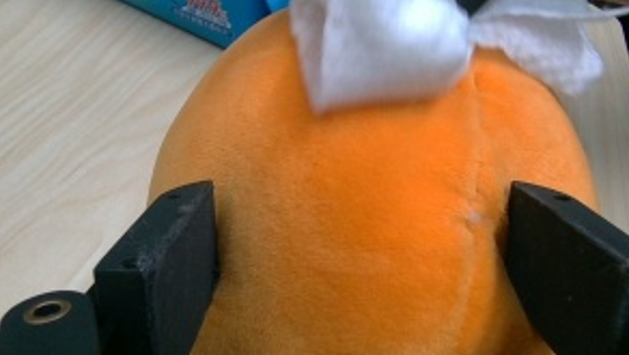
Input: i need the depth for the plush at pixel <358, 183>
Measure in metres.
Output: 0.086 metres
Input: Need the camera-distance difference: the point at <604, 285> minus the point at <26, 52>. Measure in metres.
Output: -0.176 metres
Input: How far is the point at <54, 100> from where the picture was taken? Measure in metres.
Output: 0.221 metres
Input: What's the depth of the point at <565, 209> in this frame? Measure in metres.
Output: 0.077 metres
